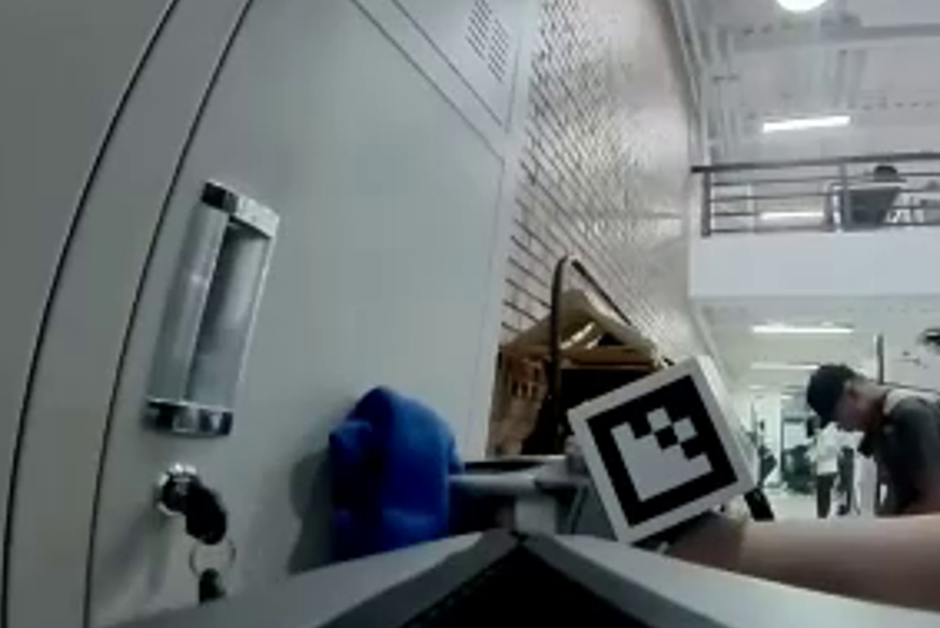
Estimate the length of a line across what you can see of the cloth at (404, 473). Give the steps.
True size ≈ 6.9 cm
Edge pixels: (327, 476), (460, 471)
Size in the image = √((460 - 327)² + (476 - 471)²) = 133 px
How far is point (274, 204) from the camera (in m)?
0.223
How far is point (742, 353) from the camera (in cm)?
549.5
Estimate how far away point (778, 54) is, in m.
4.663
